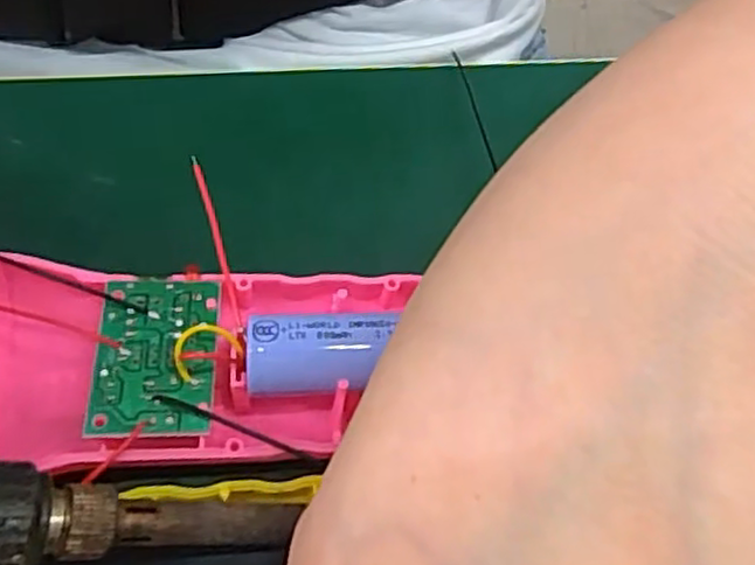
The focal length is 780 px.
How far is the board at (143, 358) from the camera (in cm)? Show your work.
Endpoints: (152, 278), (153, 437)
Physical span ≈ 3.5 cm
Apparent span = √((153 - 152)² + (437 - 278)²) = 159 px
Depth = focal length × physical span / apparent span = 780 × 3.5 / 159 = 17.2 cm
